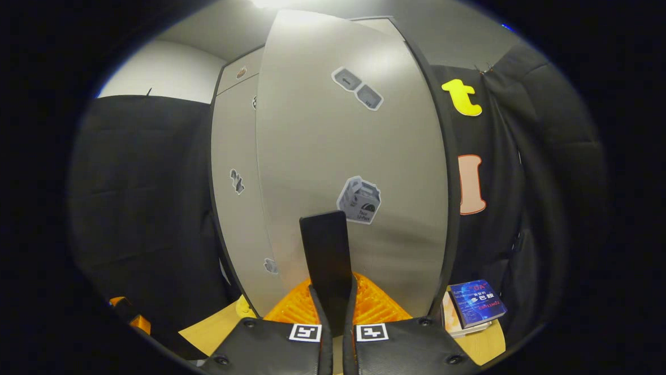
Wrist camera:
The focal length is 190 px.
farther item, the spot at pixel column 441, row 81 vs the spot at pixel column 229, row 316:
The spot at pixel column 441, row 81.
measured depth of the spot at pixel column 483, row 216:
55.8 cm.
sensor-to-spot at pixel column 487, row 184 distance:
55.0 cm.
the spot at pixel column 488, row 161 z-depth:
54.2 cm.
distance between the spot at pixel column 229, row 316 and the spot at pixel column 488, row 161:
122.0 cm.
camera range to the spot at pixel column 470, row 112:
55.6 cm.
